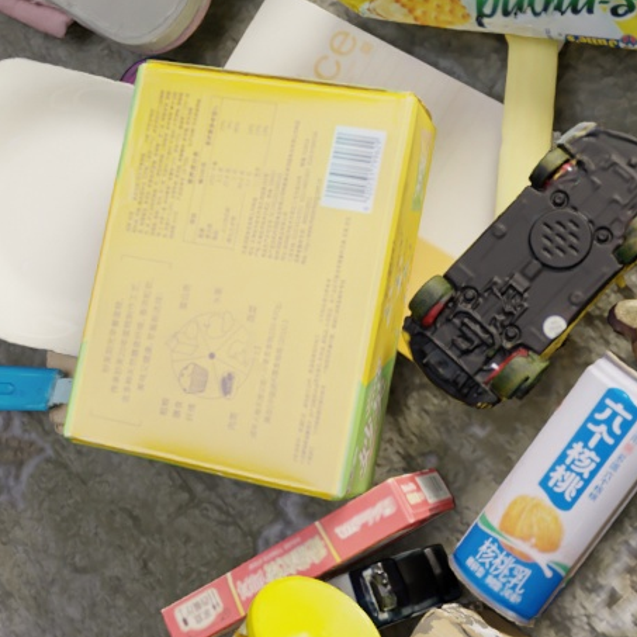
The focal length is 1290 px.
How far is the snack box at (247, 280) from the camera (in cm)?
68.7
